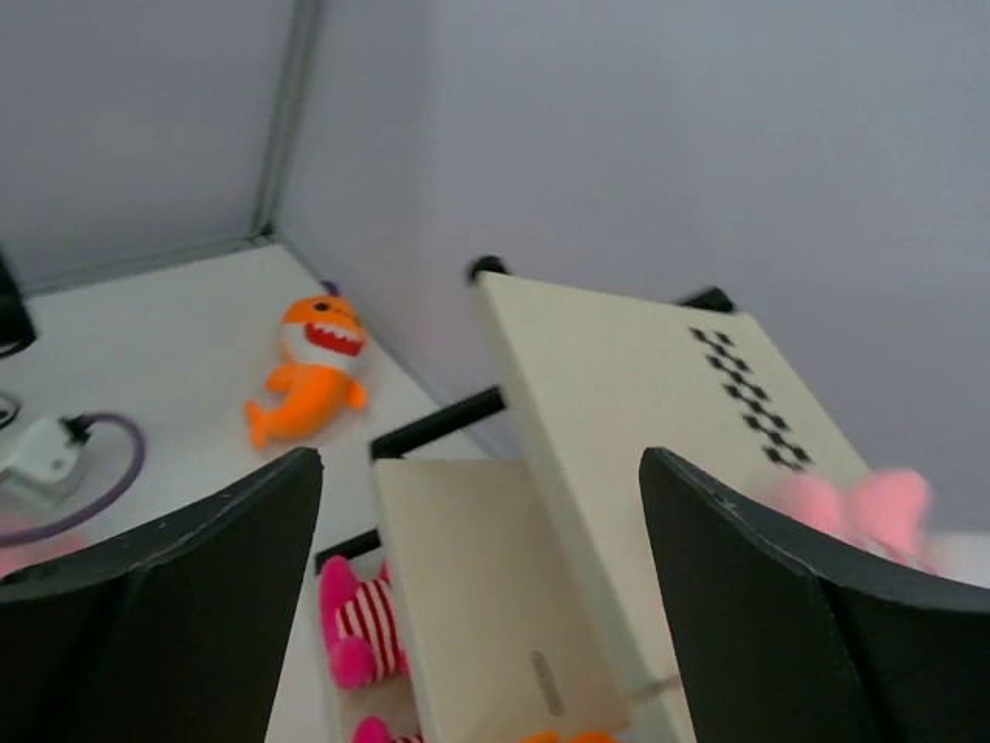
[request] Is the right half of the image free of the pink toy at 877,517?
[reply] no
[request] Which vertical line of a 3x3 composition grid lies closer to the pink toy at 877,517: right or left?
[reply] right
